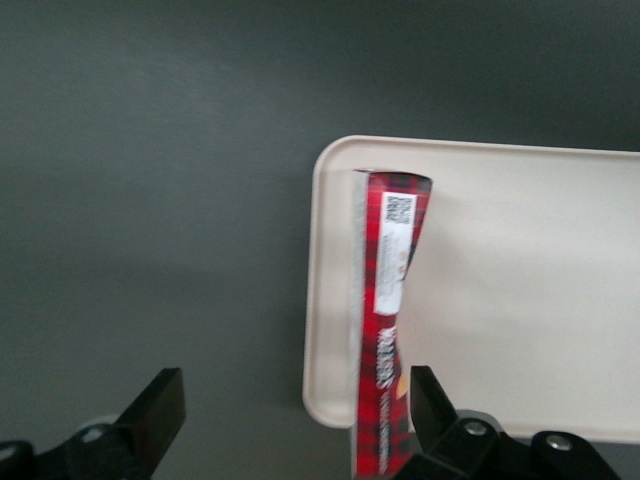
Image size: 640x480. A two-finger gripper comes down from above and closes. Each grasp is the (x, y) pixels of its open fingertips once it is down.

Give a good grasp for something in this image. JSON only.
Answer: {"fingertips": [[279, 373], [337, 367]]}

